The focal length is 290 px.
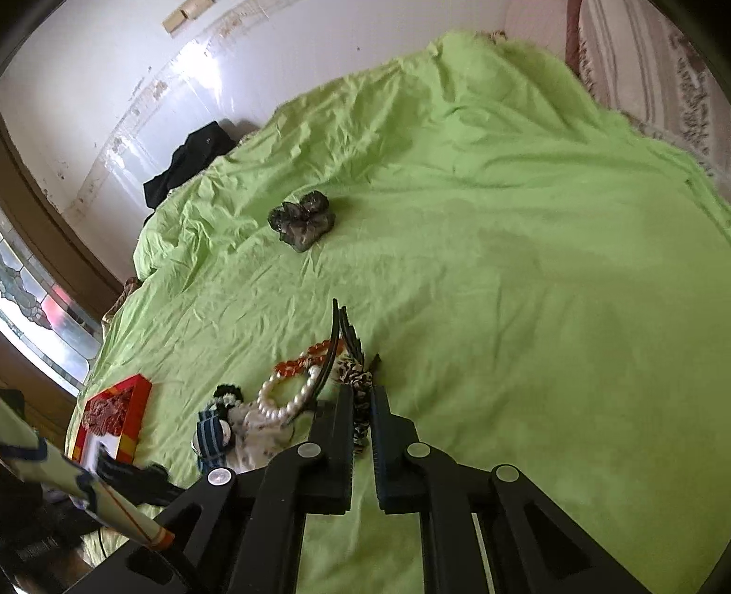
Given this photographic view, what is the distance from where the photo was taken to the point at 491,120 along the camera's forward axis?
0.295m

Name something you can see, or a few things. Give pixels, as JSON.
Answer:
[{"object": "red box", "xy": [114, 417]}, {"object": "pearls", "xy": [287, 398]}, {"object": "black-and-white speckled ring", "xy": [360, 384]}]

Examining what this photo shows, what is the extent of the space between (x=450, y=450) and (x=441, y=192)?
300mm

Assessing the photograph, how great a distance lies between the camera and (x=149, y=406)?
324mm

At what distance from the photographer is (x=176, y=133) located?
25.92 inches

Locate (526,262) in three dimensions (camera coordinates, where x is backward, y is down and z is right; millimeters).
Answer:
(-215, -31, 136)

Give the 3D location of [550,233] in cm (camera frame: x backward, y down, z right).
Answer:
(-21.9, -6.0, 16.8)

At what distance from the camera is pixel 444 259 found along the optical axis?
26.5cm

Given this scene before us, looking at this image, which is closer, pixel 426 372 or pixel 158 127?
pixel 426 372

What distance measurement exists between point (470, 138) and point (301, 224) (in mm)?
257

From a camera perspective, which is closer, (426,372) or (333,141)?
(426,372)

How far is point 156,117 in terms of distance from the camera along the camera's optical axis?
603 millimetres

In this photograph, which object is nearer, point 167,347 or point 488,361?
point 488,361

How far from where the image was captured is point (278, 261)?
0.412m

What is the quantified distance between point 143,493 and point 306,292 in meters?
0.263

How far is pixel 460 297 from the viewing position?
22.8 cm

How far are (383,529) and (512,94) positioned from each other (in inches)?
19.06

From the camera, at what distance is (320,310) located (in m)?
0.296
